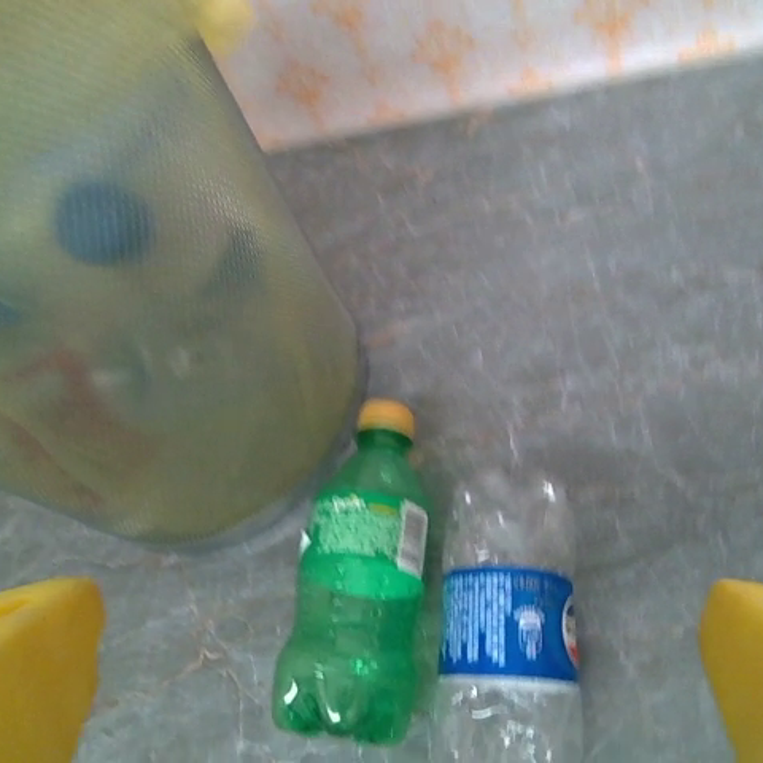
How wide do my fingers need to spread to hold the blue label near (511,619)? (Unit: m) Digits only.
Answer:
0.052
